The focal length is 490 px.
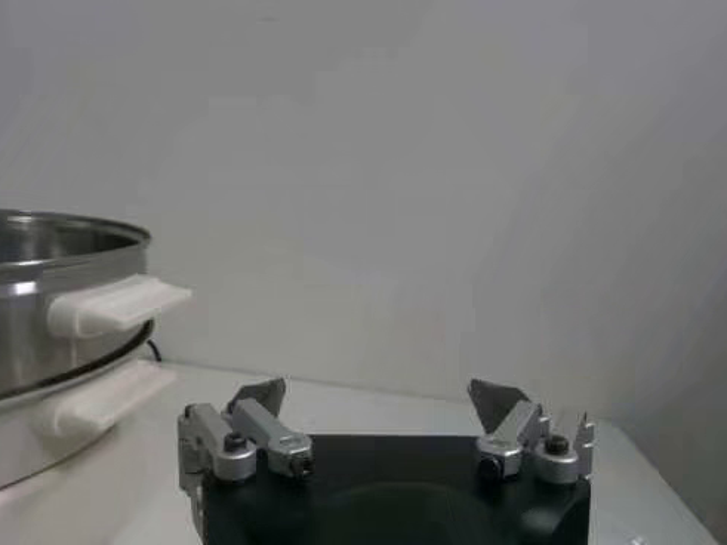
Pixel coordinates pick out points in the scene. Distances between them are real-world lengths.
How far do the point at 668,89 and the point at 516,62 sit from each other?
0.177 meters

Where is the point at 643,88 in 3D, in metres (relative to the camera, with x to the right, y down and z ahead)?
(0.325, -0.214, 0.574)

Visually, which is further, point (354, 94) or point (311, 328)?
point (311, 328)

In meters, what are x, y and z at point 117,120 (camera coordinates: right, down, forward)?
(-0.323, -0.199, 0.639)

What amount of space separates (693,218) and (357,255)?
0.413 m

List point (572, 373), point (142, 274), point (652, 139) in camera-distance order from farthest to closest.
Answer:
1. point (572, 373)
2. point (652, 139)
3. point (142, 274)

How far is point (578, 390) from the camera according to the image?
648 millimetres

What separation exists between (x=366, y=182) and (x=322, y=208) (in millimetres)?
66

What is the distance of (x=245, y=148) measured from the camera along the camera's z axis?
63.1cm

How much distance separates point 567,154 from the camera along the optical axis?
596mm

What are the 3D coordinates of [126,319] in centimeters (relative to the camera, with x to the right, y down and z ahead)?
(-13.3, 2.6, 27.2)

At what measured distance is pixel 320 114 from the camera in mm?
614

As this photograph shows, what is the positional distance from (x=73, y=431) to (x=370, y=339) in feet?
1.393

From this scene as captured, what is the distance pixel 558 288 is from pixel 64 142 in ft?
2.230

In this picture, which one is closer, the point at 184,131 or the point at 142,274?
the point at 142,274

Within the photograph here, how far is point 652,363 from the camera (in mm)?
634

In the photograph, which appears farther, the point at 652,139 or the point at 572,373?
the point at 572,373

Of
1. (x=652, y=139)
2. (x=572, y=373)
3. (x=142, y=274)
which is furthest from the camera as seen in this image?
(x=572, y=373)

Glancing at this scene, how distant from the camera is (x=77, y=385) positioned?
0.942 ft

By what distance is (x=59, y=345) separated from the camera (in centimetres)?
27.5

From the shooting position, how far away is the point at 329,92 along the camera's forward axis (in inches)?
23.94

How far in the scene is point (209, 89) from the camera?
0.621 meters

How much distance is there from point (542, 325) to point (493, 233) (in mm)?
137
